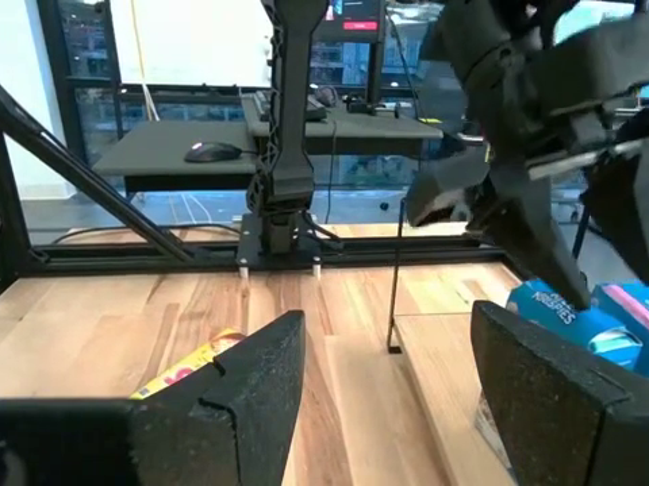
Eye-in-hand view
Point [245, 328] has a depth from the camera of 53.8 centimetres.
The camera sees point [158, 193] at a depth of 103.8 centimetres.
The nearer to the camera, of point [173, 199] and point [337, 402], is point [337, 402].
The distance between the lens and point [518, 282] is 66.3 centimetres.
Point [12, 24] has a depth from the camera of 301.5 centimetres.
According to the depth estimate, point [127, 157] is 105.5 centimetres from the camera.
